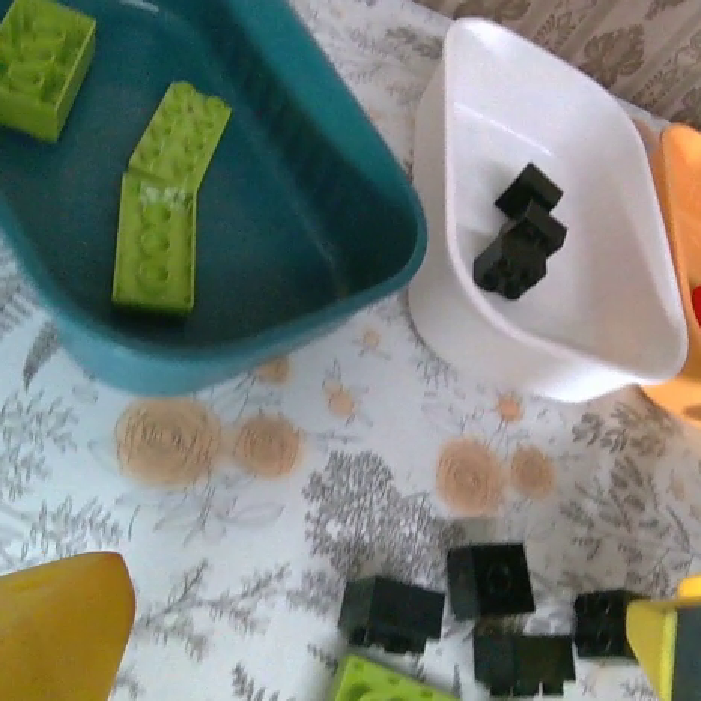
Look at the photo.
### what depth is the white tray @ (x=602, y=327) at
It's about 15.2 inches away.

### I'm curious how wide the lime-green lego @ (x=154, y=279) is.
Probably around 1.2 inches.

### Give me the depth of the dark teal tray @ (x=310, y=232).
12.3 inches or so.

